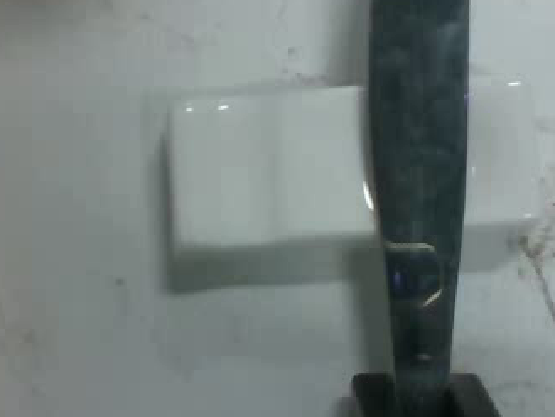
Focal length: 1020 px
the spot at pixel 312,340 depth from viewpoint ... 20.6 cm
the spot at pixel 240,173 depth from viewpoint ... 19.6 cm
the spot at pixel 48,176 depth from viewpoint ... 21.1 cm
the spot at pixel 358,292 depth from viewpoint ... 20.7 cm
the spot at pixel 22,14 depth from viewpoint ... 21.7 cm
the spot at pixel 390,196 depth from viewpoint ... 18.1 cm
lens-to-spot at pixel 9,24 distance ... 21.7 cm
